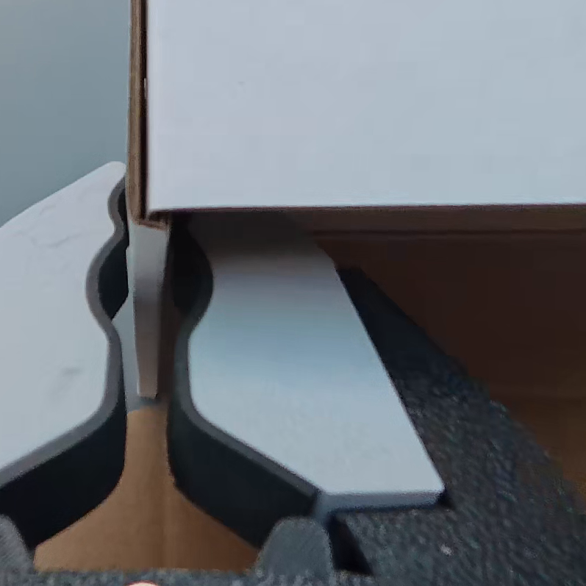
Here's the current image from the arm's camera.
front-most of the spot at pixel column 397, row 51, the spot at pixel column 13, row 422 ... The spot at pixel column 13, row 422
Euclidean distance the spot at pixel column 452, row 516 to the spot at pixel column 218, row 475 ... 1.0 inches
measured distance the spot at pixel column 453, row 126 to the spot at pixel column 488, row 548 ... 2.0 inches
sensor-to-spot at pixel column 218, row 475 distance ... 2.9 inches
